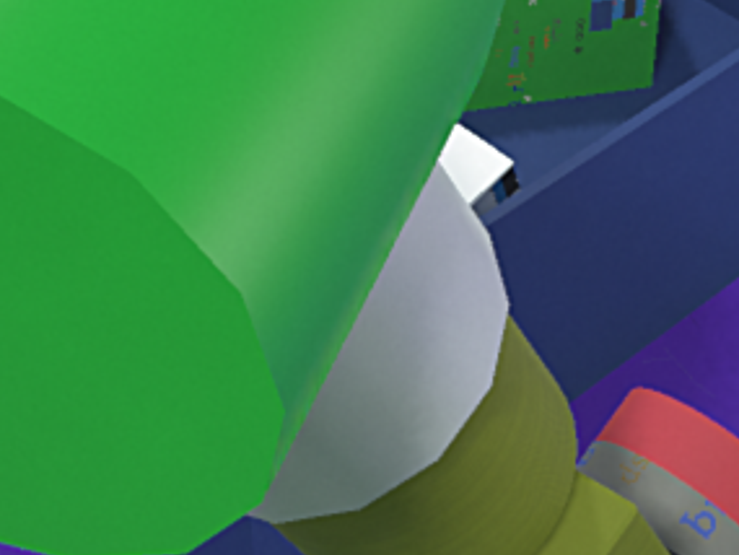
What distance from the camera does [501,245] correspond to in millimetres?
685

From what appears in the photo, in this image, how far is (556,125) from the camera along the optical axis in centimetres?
89.0

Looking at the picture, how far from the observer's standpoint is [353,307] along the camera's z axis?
0.922 ft

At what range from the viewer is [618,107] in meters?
0.898

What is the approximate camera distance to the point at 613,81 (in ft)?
2.955

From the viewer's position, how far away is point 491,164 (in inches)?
28.66
